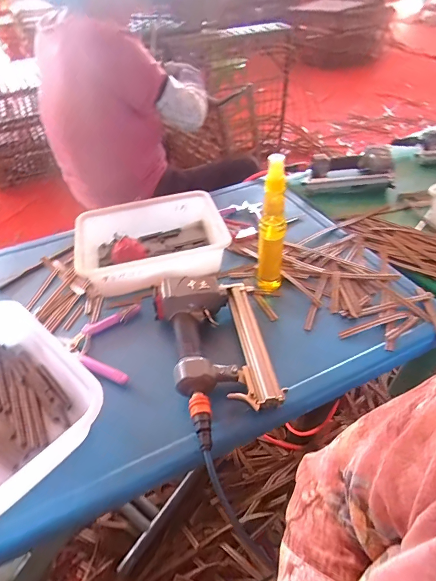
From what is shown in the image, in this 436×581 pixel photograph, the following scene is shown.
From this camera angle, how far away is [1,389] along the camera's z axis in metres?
0.499

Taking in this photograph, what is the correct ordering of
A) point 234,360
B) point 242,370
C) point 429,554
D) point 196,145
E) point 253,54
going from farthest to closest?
point 253,54 → point 196,145 → point 234,360 → point 242,370 → point 429,554

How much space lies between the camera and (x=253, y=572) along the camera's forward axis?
714 mm

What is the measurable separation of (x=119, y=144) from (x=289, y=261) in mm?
607

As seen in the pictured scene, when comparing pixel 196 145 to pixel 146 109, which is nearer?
pixel 146 109

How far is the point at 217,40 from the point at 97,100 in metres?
1.412

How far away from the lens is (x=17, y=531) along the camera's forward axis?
38.0cm

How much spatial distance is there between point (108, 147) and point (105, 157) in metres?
0.033

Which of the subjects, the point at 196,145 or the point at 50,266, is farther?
the point at 196,145

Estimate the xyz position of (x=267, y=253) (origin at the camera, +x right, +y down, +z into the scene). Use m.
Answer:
(0.082, -0.062, 0.589)

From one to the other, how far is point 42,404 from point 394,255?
67.0 centimetres

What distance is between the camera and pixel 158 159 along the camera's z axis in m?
1.054

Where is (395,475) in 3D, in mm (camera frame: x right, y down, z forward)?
(121, 126, 242)

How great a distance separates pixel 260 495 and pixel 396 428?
65.5cm

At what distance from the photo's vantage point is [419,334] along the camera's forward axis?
0.550 m

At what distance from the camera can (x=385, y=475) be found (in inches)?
9.72

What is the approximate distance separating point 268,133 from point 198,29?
68.5cm

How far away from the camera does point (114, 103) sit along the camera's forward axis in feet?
2.806

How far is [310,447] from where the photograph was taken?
33.87 inches

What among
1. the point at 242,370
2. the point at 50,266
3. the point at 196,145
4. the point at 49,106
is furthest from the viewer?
the point at 196,145

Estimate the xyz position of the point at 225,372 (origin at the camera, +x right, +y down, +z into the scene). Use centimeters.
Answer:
(1.0, 11.0, 47.7)

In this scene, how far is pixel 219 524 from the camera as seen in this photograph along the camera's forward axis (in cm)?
77.8

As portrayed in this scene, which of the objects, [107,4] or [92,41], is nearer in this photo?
[92,41]
